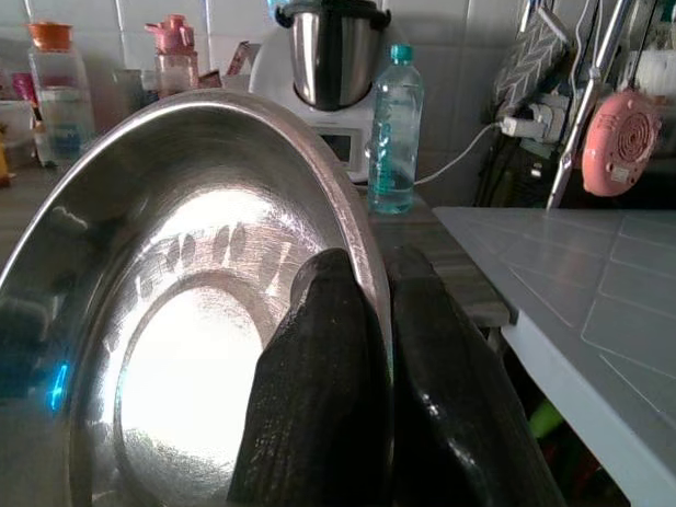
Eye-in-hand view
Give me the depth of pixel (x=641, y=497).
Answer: The camera is 25.1 centimeters from pixel (x=641, y=497).
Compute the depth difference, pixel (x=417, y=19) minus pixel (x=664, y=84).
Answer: About 17.1 centimeters further away.
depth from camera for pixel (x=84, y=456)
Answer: 15.7 centimeters, roughly.
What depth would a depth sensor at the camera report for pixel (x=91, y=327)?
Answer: That's 16.9 centimeters.
